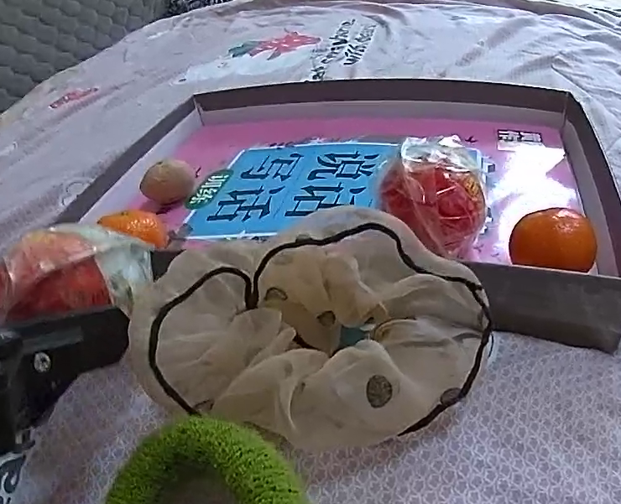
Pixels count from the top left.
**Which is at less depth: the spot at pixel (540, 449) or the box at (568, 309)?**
the spot at pixel (540, 449)

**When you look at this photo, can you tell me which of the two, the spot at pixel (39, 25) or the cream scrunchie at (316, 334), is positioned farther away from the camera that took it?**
the spot at pixel (39, 25)

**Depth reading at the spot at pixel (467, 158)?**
22.5 cm

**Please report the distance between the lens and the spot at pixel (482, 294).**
16.7 cm

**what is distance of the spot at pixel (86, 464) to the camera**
16.7 cm

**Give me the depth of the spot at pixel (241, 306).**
16.3 cm

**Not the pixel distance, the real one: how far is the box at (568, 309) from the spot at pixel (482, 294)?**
4.5 cm

